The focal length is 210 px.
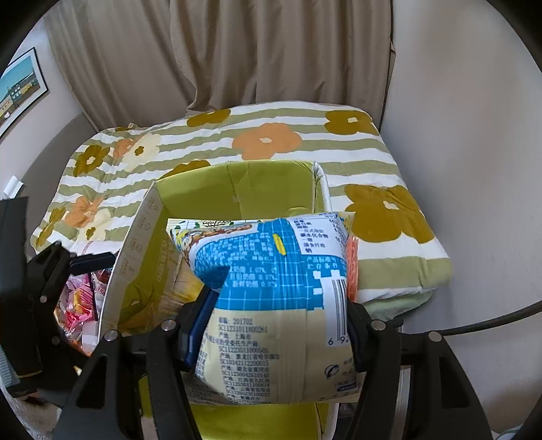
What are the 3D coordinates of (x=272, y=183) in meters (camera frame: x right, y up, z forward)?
(0.003, 0.068, 0.298)

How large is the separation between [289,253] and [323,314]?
30 millimetres

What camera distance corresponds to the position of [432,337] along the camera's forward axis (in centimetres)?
5.8

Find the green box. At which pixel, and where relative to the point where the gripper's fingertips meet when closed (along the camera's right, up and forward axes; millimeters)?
(237, 190), offset (-51, 97, 173)

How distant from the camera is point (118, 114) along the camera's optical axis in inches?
43.85

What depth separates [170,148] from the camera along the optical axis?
880 millimetres

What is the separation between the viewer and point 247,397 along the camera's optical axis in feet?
0.210

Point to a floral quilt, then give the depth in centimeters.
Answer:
(271, 142), 78.9 centimeters

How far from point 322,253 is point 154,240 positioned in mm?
266

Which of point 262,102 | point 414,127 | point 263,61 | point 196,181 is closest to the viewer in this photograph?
point 196,181

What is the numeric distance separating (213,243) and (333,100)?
1304mm

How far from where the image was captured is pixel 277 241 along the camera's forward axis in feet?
0.302

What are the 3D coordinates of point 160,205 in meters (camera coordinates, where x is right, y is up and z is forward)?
(-0.170, 0.038, 0.287)

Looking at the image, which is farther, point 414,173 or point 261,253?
point 414,173

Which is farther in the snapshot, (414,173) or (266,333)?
(414,173)

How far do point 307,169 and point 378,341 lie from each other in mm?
254

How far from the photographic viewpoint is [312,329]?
72mm

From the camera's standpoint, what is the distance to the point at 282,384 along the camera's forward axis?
65 mm

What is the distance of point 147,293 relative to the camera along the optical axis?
24.4 cm
